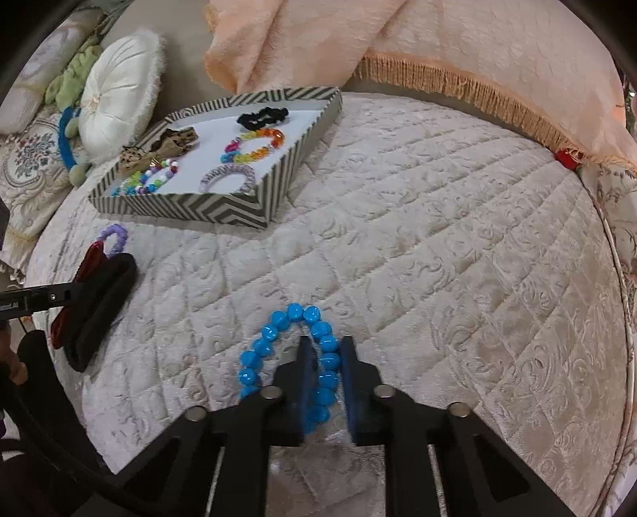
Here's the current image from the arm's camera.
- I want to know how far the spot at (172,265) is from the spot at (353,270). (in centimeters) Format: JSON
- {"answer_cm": 14.3}
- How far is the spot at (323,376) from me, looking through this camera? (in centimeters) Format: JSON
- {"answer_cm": 11.7}
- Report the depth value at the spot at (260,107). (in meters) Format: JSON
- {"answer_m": 0.290}
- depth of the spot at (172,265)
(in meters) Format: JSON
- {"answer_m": 0.174}
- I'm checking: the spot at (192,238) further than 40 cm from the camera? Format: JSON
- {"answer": false}
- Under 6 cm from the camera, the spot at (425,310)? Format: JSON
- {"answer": false}
